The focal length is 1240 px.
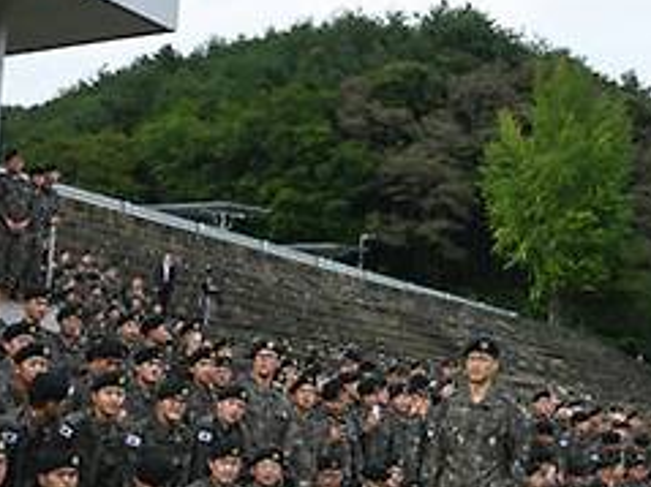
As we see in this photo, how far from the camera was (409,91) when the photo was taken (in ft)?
157

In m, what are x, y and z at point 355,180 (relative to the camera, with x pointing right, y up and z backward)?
(1.09, 2.27, -44.78)

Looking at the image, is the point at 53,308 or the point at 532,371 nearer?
the point at 53,308

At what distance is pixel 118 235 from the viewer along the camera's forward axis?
21226mm

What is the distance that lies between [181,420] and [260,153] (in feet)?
130

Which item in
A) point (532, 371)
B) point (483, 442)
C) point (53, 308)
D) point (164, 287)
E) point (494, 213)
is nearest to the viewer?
point (483, 442)

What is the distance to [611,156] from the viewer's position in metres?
37.3

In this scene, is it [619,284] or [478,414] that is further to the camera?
[619,284]

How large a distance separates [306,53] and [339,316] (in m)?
36.4

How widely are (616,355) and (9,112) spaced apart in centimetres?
3828

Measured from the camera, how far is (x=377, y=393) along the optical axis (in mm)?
10591

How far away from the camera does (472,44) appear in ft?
173

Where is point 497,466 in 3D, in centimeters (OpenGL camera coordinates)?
(91, -118, -660)

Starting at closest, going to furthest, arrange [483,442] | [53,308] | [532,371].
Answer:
[483,442] → [53,308] → [532,371]

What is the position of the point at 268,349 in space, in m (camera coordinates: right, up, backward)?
(-0.42, -0.78, -9.24)

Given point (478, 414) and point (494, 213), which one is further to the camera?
point (494, 213)

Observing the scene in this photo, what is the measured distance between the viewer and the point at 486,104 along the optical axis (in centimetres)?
4658

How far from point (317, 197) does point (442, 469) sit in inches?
1495

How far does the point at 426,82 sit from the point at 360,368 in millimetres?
37730

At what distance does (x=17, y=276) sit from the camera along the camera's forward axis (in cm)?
1177

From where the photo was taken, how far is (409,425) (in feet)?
34.5

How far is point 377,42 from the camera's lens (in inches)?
2279

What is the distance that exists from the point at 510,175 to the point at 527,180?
109cm
